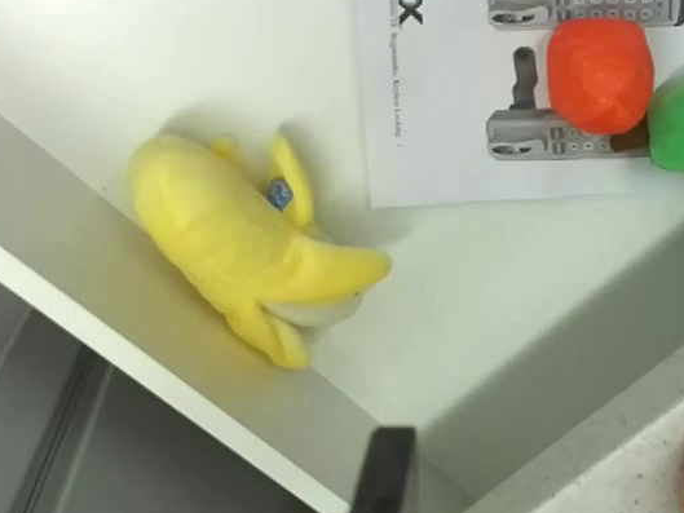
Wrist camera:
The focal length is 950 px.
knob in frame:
No.
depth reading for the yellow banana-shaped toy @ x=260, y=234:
44.0 cm.
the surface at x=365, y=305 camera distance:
51.0 cm.
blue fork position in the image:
Can't see any blue fork.
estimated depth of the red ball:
40.9 cm.
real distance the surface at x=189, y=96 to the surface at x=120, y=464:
22.3 cm.
